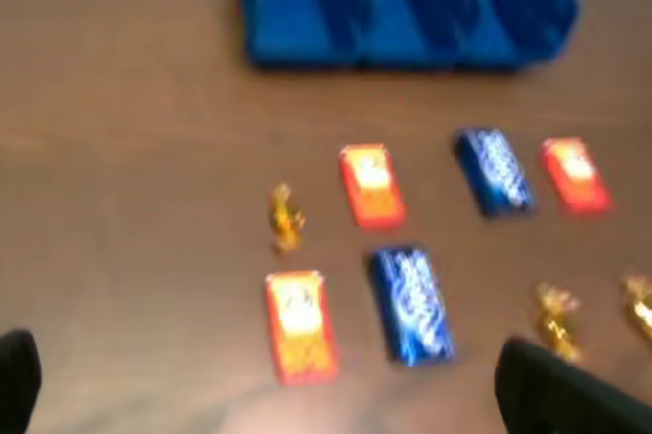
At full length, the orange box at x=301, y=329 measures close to 70 millimeters.
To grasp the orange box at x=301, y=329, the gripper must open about 38 millimeters.
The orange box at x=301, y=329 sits 308 millimeters from the camera.
